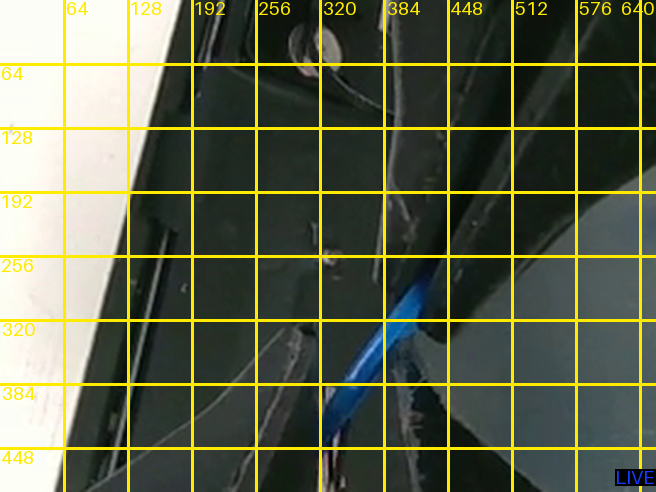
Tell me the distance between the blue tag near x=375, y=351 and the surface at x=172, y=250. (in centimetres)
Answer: 31.2
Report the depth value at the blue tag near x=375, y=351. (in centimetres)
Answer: 13.8
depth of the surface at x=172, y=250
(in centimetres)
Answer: 44.0
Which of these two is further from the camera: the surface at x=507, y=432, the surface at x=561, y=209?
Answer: surface at x=507, y=432
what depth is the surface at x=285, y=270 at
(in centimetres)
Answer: 46.4
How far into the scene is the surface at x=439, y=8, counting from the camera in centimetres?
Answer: 9.4
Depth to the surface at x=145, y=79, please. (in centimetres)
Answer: 44.9
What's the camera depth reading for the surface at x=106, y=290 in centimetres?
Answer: 42.2
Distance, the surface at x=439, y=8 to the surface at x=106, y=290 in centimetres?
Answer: 34.7
